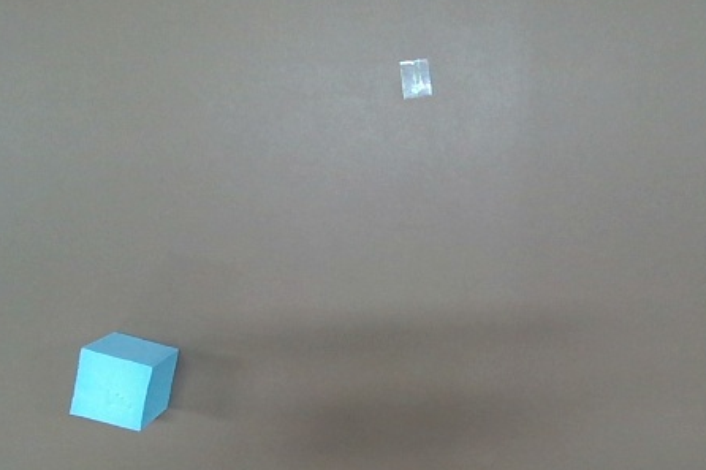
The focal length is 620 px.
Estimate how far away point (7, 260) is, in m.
0.549
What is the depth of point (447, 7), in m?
0.502
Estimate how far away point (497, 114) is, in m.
0.520
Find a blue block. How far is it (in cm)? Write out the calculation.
Pixel: (124, 371)
Edge pixels: (77, 369), (169, 392)
Apparent size = √((169 − 77)² + (392 − 369)²) = 95 px
Physical size ≈ 8.0 cm
Distance = focal length × physical size / apparent size = 620 × 8.0 / 95 = 52.2 cm
